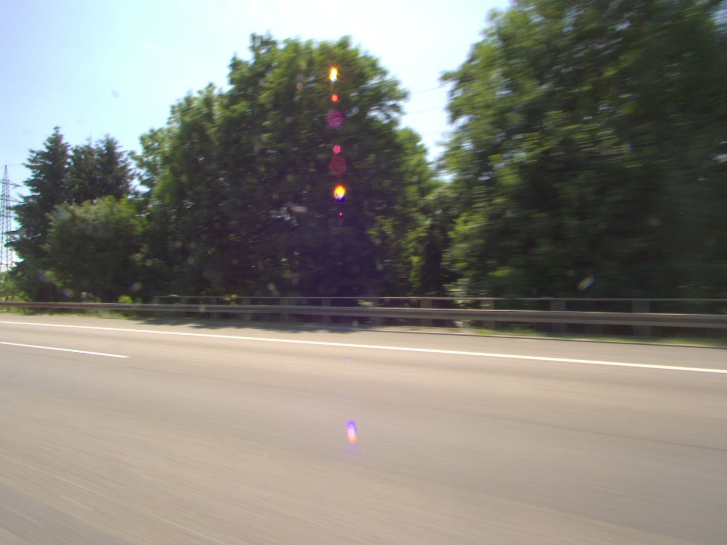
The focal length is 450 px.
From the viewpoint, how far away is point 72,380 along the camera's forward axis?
23.8 feet

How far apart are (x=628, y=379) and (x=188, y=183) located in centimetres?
2476

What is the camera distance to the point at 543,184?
15546 mm

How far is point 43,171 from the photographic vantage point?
35.2 m

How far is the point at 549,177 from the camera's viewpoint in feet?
52.5

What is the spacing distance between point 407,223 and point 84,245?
2068cm

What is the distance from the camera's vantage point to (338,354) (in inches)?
406

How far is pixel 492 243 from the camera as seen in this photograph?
1646 centimetres

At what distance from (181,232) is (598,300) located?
2436 cm

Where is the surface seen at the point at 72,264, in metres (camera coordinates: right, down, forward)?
(-20.44, -0.54, 30.57)

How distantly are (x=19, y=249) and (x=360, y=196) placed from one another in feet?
95.5

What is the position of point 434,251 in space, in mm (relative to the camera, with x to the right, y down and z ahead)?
(5830, -1635, 37429)

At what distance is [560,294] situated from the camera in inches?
589

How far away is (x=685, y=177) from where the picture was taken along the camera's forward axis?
15.3 meters

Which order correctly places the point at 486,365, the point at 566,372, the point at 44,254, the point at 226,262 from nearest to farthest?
the point at 566,372 → the point at 486,365 → the point at 226,262 → the point at 44,254

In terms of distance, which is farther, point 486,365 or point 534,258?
point 534,258

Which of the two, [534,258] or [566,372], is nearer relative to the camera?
[566,372]

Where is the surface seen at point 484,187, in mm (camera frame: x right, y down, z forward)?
(4884, -3308, 18640)

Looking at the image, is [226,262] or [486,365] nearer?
[486,365]

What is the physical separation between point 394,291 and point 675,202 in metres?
18.8

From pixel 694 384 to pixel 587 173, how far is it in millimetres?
9056

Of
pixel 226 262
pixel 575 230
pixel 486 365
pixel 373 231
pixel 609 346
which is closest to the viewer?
pixel 486 365

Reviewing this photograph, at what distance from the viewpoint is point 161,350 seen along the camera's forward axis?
432 inches
